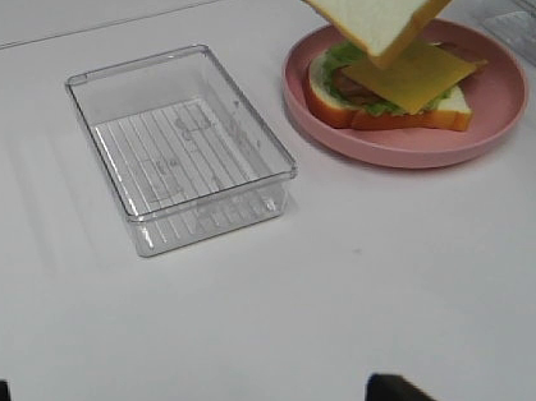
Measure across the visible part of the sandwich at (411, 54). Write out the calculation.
Actual size ≈ 14.1 cm
Opposite edges: (319, 54), (473, 54)
Size in pixels = 473 - 319 = 154 px
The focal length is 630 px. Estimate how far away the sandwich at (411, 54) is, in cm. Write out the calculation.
Depth = focal length · actual size / size in pixels = 630 · 14.1 / 154 = 57.7 cm
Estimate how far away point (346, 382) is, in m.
0.398
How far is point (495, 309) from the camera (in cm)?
43.1
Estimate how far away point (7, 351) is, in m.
0.424
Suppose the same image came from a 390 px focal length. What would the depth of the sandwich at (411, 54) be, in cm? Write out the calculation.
Depth = focal length · actual size / size in pixels = 390 · 14.1 / 154 = 35.7 cm
